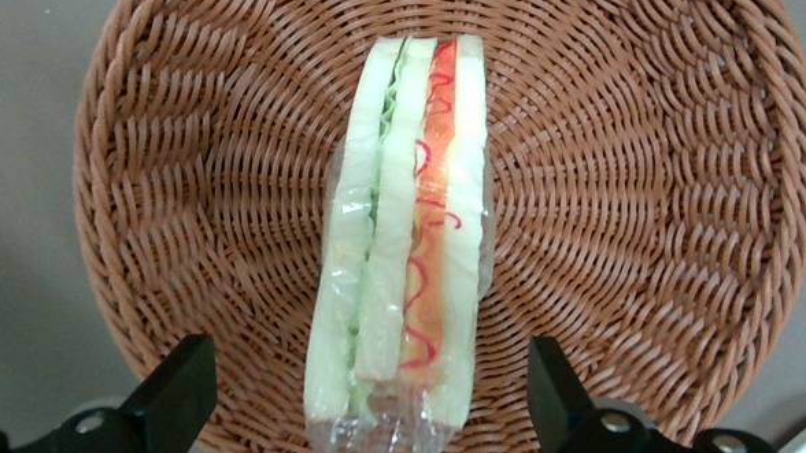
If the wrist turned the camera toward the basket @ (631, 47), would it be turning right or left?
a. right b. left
a
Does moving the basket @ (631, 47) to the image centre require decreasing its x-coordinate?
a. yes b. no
a
